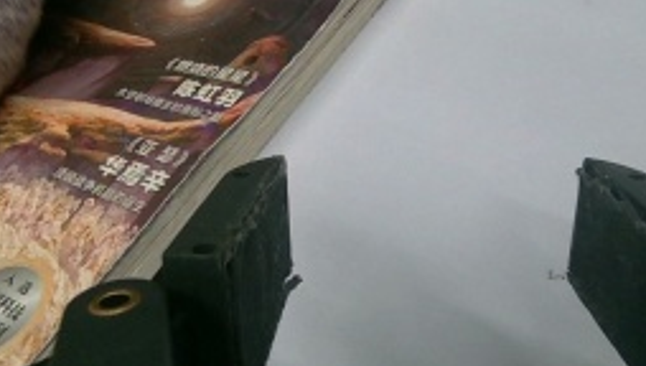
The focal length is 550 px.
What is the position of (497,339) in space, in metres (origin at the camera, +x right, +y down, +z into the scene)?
(0.038, 0.034, 0.117)

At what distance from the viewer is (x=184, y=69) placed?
18.4cm

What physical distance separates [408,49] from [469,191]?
63 millimetres

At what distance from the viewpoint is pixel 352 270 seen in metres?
0.14

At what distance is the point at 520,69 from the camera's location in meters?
0.17

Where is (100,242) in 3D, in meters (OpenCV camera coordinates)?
(-0.054, 0.015, 0.144)

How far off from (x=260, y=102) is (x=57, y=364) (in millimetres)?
108

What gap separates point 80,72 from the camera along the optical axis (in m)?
0.20

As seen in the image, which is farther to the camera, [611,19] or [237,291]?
[611,19]

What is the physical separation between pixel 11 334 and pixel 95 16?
0.428ft

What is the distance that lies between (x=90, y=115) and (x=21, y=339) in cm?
7.4

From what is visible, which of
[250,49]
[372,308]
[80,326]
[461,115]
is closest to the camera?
[80,326]

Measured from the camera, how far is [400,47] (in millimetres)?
185

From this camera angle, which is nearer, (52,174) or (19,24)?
(52,174)

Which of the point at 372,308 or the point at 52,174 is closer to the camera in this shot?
the point at 372,308

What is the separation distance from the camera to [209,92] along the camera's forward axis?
17.2 cm

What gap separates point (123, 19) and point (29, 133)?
0.190 ft

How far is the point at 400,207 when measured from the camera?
5.67 inches

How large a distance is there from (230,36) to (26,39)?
6.8 centimetres

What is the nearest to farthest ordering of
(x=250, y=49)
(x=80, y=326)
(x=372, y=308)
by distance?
(x=80, y=326) < (x=372, y=308) < (x=250, y=49)

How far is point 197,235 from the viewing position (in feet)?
0.26

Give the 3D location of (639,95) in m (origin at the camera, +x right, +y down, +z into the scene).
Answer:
(0.093, -0.026, 0.152)

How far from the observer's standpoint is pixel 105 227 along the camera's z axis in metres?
0.15
